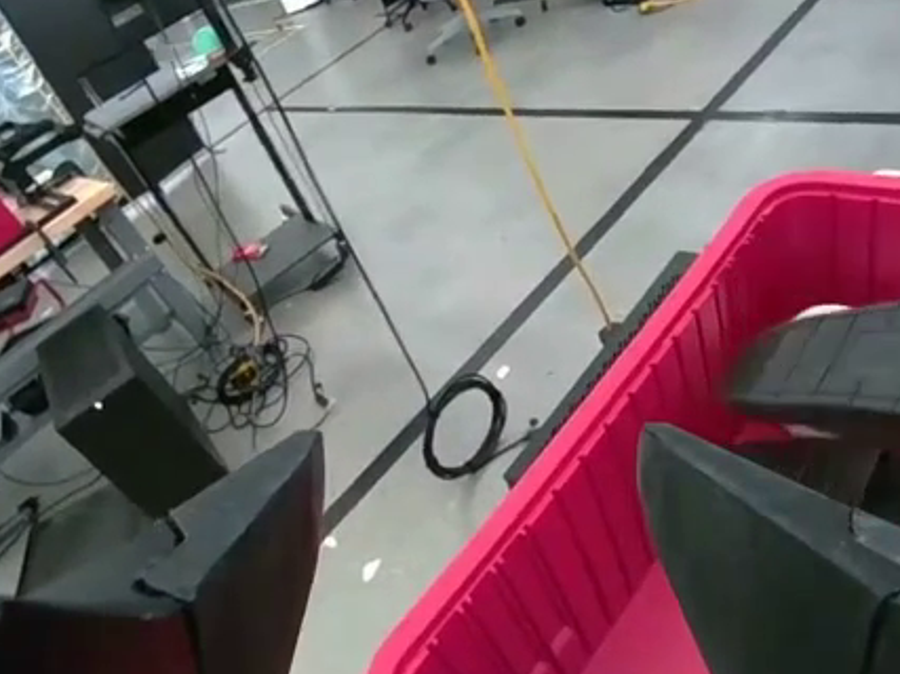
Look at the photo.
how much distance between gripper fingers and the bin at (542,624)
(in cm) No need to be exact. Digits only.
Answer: 42
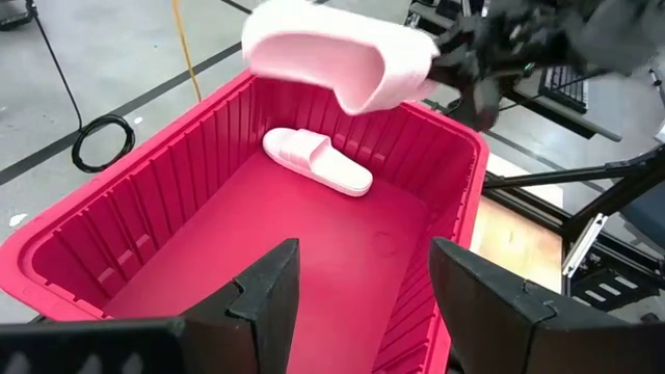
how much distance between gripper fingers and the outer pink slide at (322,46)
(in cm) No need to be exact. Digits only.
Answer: 29
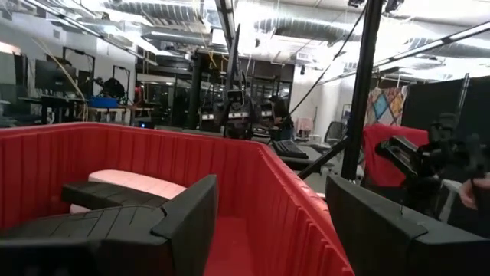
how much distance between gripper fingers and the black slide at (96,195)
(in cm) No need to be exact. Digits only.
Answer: 42
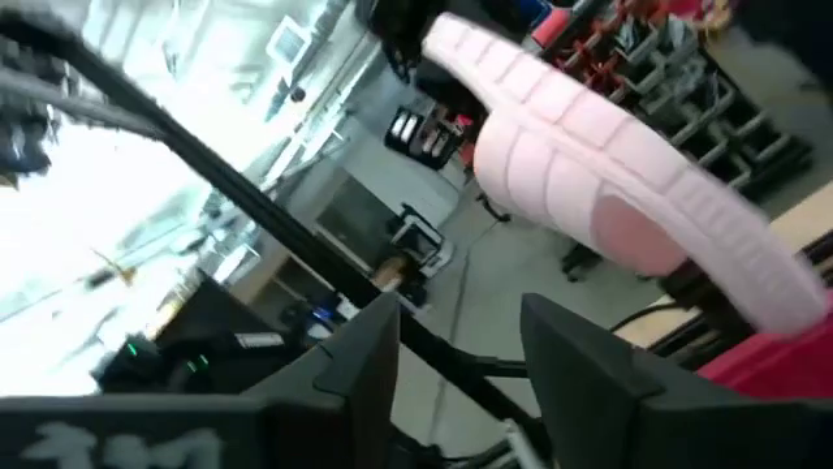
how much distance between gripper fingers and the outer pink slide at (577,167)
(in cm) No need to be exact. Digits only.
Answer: 8
